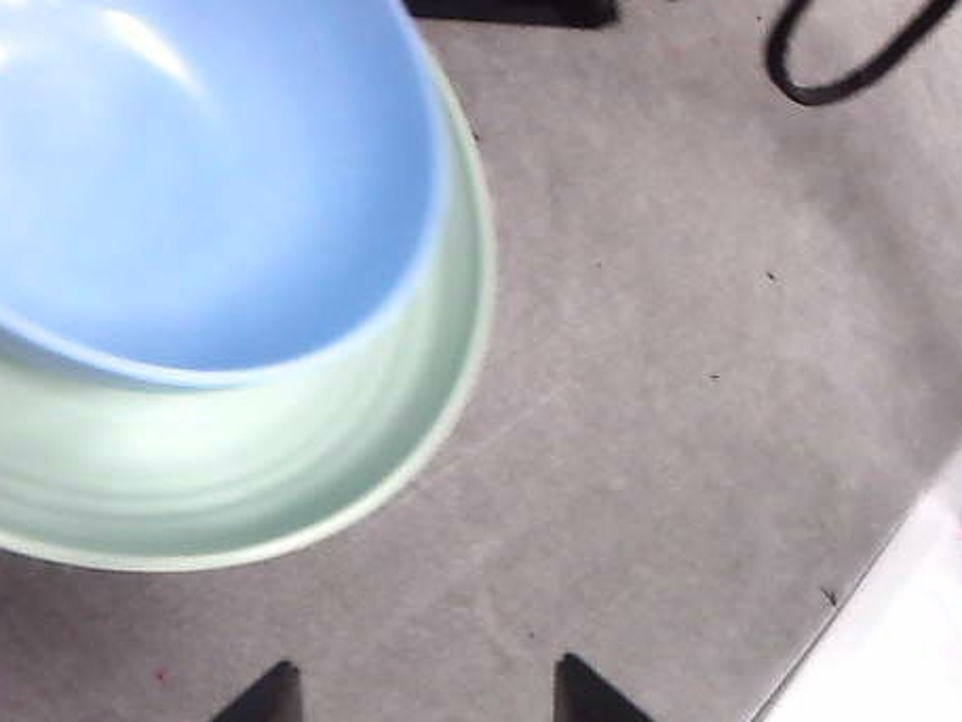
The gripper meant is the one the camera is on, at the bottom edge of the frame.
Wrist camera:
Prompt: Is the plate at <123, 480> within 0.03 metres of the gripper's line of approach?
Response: no

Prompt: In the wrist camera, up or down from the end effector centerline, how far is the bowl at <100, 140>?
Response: 0.061 metres up

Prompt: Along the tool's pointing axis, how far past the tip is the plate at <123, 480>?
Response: approx. 0.102 metres

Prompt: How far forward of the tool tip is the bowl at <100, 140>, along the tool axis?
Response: approx. 0.160 metres

